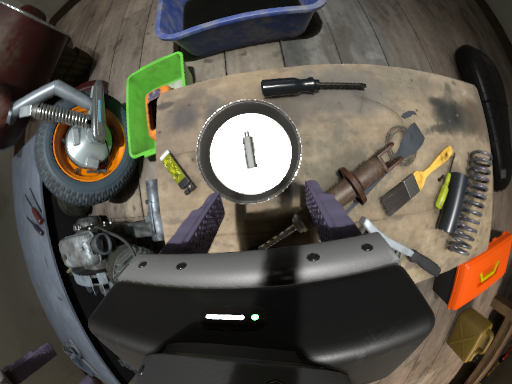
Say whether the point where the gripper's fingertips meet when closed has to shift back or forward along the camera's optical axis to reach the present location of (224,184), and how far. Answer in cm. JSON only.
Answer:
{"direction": "forward", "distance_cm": 11.9}

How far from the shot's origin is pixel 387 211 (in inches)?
11.15

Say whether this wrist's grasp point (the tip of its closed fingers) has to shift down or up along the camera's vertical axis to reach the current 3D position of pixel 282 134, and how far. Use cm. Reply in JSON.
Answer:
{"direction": "up", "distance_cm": 9.3}

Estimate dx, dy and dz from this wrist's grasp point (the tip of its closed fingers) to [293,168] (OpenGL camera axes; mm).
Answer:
(45, 39, -87)

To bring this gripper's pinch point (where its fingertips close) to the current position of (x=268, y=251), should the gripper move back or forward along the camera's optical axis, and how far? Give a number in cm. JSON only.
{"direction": "back", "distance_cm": 11.2}

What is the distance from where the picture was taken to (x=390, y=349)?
29mm

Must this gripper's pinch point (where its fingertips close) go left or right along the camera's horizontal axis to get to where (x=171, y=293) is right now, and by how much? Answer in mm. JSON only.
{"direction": "left", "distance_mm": 35}

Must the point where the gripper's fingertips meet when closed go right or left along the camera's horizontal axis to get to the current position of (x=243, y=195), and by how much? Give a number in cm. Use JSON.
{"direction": "left", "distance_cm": 2.6}

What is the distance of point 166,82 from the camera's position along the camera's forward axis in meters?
0.554

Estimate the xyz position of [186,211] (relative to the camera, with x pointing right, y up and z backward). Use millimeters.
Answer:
(-120, -34, -328)

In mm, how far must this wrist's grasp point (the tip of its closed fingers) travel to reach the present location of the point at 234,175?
127

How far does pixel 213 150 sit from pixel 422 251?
0.438 meters

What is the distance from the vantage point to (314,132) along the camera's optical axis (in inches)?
11.65

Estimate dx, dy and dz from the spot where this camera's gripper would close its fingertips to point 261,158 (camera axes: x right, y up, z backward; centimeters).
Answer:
(0.1, 5.6, -11.1)

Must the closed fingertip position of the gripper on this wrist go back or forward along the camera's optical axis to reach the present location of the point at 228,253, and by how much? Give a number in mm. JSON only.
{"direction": "back", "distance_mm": 110}

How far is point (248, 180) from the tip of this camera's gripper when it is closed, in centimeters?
11.9

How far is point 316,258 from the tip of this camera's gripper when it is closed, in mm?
124

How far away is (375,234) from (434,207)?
0.366 m

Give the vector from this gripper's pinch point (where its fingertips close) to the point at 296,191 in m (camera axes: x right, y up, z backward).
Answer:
(0.056, 0.007, -0.120)

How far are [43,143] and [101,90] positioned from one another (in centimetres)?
21.4
